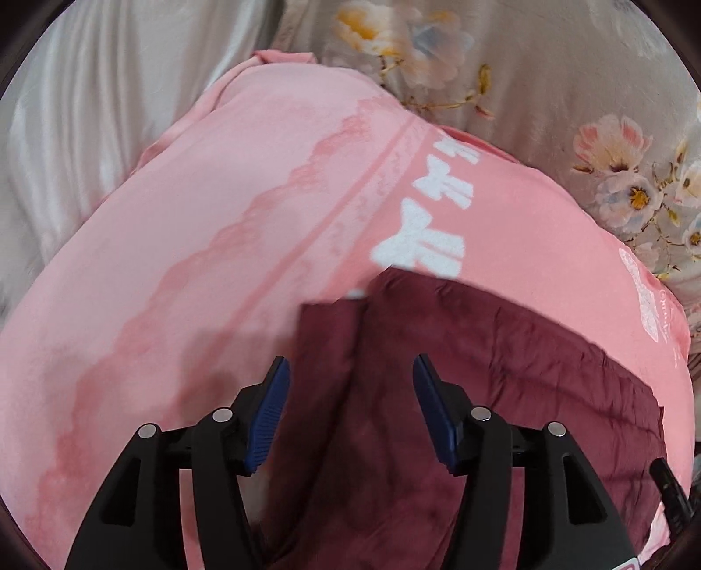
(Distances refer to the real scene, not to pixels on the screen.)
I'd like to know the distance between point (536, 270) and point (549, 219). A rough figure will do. 7 inches
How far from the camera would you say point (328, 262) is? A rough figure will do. 9 inches
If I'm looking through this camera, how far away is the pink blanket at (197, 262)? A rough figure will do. 8 inches
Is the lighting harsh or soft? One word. Soft
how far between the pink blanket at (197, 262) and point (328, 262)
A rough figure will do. 5 inches
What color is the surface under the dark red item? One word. Pink
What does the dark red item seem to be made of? It seems to be made of quilted fabric.
